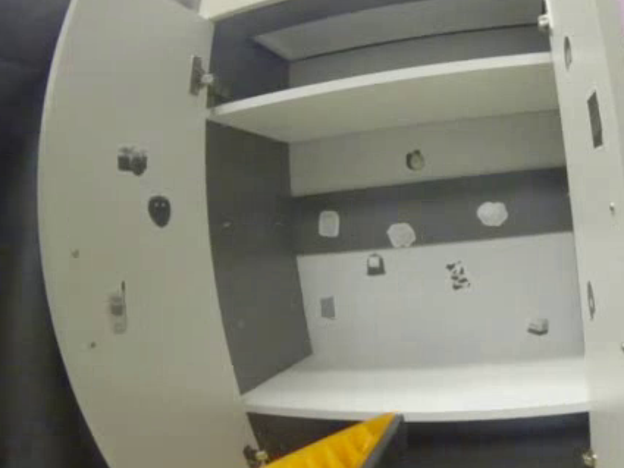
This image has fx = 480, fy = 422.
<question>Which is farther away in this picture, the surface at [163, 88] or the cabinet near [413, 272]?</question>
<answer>cabinet near [413, 272]</answer>
